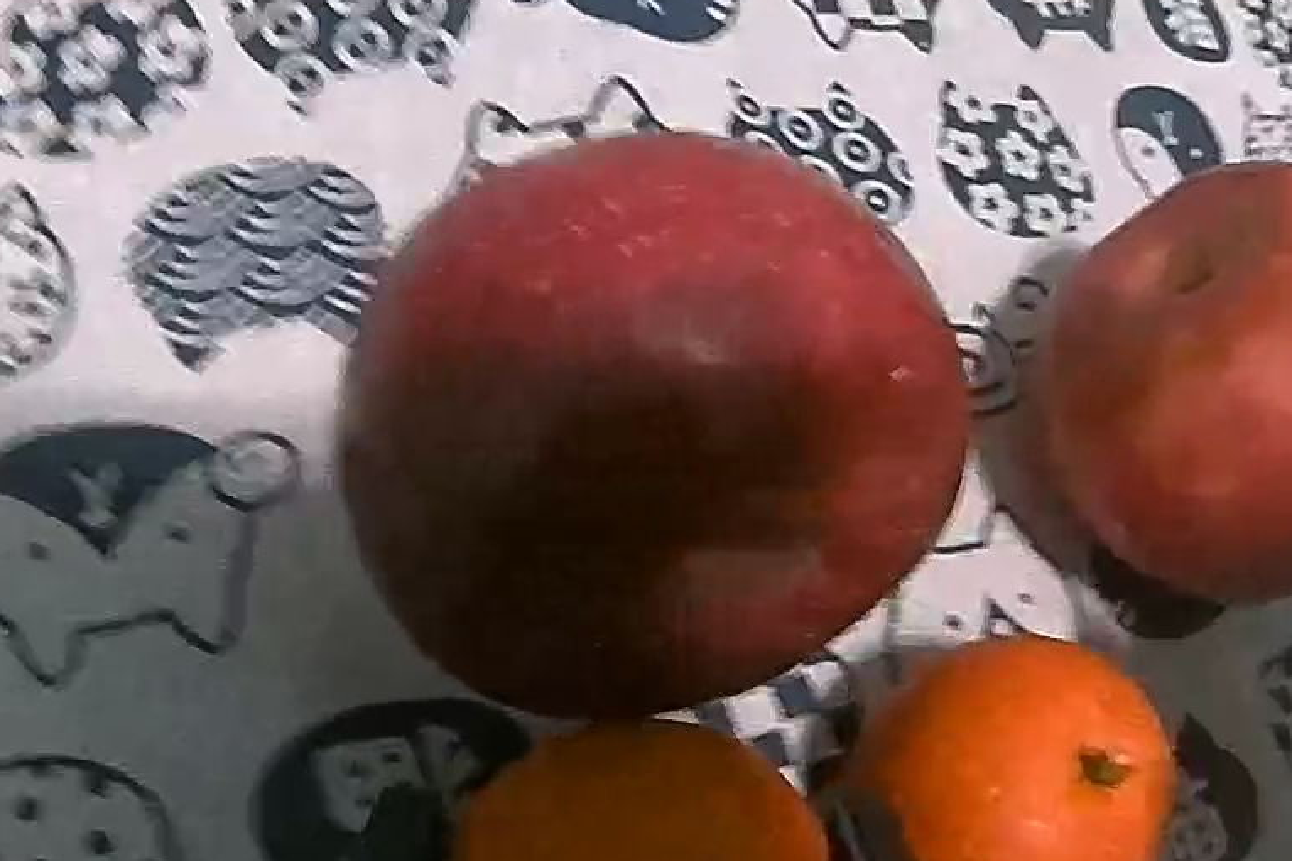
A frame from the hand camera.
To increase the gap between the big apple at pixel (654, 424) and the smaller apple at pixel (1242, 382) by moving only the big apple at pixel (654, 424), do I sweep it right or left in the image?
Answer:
Left.
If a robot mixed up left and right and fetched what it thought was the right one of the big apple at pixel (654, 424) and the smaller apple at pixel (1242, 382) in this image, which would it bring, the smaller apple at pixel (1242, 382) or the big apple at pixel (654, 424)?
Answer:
The big apple.
